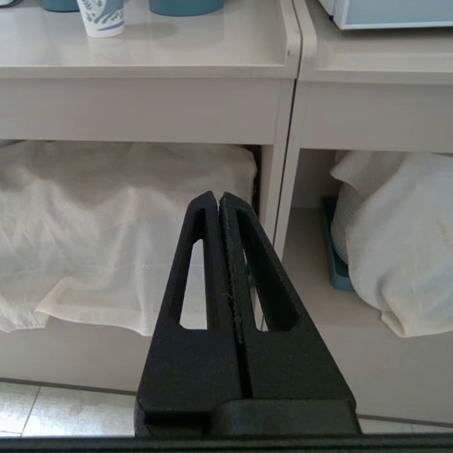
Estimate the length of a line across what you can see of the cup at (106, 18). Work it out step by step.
Real span ≈ 5.3 cm
Endpoints: (83, 18), (123, 18)
Span in the image = 123 - 83 = 40 px
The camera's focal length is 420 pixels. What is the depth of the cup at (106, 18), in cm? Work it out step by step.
Distance = focal length * real span / span in the image = 420 * 5.3 / 40 = 55.6 cm
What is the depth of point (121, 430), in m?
1.04
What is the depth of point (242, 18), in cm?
59.0
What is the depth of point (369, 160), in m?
0.71
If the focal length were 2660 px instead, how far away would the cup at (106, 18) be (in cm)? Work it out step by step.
Distance = focal length * real span / span in the image = 2660 * 5.3 / 40 = 352.4 cm
